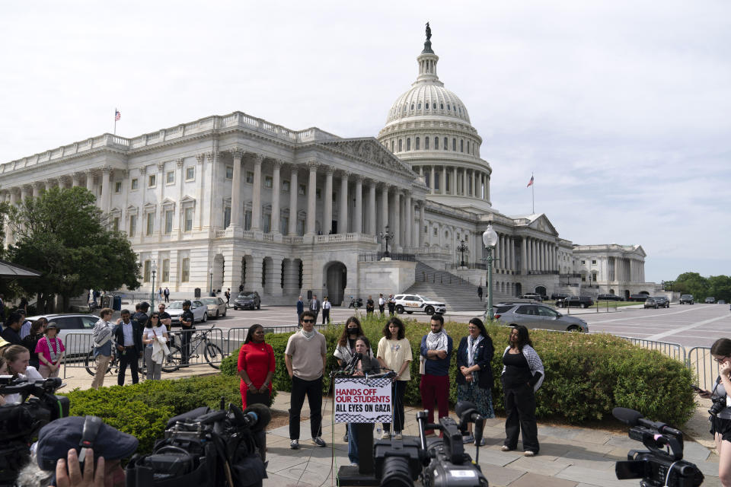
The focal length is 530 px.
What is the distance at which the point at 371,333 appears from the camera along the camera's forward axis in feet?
40.8

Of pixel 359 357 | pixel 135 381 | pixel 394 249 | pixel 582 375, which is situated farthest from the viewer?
pixel 394 249

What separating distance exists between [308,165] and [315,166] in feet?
2.94

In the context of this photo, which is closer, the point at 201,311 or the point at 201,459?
the point at 201,459

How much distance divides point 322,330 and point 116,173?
57.7m

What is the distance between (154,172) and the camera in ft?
196

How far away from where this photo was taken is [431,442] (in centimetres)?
430

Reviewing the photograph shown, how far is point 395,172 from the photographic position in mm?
68250

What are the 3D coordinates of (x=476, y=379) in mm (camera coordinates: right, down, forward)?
(1739, 2134, 8391)

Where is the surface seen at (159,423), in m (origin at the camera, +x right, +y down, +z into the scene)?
(-2.50, 2.19, 6.50)

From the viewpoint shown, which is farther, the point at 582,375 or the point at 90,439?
the point at 582,375

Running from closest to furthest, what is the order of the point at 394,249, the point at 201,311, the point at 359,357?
1. the point at 359,357
2. the point at 201,311
3. the point at 394,249

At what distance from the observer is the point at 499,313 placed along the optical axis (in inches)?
1061

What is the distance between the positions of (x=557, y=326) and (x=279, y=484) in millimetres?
20997

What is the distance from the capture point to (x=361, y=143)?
62.6 meters

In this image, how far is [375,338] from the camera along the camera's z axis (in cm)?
1226

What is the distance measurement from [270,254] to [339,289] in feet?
29.5

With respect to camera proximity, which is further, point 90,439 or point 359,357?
point 359,357

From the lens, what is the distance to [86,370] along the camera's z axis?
53.5ft

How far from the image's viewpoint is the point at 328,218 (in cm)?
5916

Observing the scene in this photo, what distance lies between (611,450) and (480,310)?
40.6 meters

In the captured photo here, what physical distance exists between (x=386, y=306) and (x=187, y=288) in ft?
75.3

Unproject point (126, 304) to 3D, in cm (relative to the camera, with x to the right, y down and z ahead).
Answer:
(-2237, 573, 4994)
